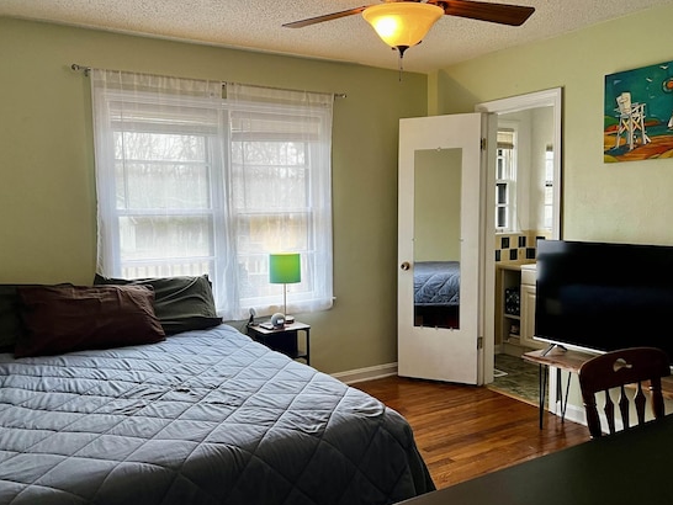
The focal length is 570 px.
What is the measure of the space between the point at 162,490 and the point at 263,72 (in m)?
3.21

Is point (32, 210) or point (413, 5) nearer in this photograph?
point (413, 5)

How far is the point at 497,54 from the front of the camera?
4.32 meters

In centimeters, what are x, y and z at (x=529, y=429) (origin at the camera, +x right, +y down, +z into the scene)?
(124, 113, 368)

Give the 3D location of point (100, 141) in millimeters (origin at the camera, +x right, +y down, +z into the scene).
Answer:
(-1476, -697, 3573)

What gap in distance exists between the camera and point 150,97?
12.2 ft

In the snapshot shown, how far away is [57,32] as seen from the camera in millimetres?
3475

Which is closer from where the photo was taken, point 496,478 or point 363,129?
point 496,478

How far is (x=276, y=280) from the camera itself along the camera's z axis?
3.98 metres

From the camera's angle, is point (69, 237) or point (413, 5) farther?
point (69, 237)

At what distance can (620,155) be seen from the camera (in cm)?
345

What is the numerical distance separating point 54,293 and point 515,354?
4063mm

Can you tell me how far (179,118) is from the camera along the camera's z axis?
382 cm

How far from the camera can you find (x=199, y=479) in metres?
1.75

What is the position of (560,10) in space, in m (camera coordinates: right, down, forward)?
(1.30, -1.40, 3.34)

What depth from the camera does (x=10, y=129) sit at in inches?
133

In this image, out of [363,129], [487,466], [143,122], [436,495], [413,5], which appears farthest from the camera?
[363,129]

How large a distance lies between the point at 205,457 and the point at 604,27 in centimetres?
340

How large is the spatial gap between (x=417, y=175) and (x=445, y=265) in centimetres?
75

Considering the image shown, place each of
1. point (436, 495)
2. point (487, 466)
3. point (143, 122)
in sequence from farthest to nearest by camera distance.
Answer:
1. point (143, 122)
2. point (487, 466)
3. point (436, 495)

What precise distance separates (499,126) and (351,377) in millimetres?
2804

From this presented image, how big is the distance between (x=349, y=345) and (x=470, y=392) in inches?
39.8

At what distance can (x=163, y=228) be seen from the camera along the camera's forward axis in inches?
150
